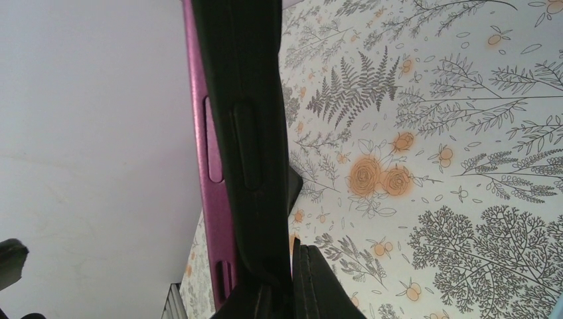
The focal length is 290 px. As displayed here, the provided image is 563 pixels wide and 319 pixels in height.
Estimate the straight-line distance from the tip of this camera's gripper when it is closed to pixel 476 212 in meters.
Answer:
0.186

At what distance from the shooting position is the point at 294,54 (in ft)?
1.635

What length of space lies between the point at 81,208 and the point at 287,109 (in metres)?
0.532

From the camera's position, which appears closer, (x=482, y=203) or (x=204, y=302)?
(x=482, y=203)

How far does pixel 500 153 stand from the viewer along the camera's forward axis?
20.8 cm

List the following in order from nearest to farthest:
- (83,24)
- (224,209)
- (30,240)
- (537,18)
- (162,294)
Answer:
(224,209)
(537,18)
(83,24)
(30,240)
(162,294)

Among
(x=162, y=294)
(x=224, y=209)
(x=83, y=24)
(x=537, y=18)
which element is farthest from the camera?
(x=162, y=294)

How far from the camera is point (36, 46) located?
21.46 inches

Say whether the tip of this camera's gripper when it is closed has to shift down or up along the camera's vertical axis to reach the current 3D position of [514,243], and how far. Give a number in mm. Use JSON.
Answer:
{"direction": "down", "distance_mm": 21}

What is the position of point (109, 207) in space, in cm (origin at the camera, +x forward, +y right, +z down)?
(67.1, -41.2, 10.6)

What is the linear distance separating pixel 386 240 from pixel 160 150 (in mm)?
593

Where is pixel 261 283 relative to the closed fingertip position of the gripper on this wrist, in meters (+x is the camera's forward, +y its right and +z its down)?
(-0.027, -0.007, -0.005)

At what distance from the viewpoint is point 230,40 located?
0.048 meters

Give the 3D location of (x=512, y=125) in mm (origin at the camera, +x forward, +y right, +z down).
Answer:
(206, 167, -26)

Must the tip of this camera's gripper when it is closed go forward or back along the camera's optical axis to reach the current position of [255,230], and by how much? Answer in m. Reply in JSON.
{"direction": "back", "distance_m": 0.034}

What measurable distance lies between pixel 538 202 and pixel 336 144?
207 mm

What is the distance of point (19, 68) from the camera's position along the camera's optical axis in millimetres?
540

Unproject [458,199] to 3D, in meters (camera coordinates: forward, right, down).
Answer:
(0.226, 0.140, 0.030)

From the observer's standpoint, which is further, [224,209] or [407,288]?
[407,288]

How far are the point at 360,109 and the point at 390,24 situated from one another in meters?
0.101

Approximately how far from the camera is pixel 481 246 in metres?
0.206

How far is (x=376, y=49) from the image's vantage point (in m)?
0.335

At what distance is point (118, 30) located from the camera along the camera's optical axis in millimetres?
603

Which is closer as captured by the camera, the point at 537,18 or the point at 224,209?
the point at 224,209

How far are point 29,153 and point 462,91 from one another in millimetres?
751

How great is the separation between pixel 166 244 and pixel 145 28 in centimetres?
53.4

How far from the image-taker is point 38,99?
1.848ft
